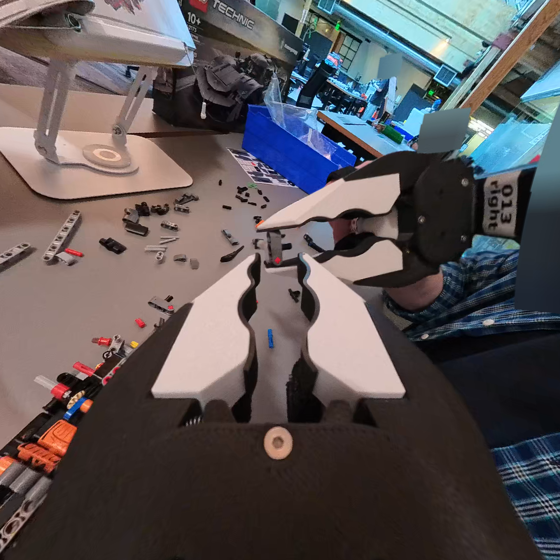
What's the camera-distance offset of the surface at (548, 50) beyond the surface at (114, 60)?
about 3.680 metres
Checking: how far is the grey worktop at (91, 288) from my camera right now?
about 0.243 metres
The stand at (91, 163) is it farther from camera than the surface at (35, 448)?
yes
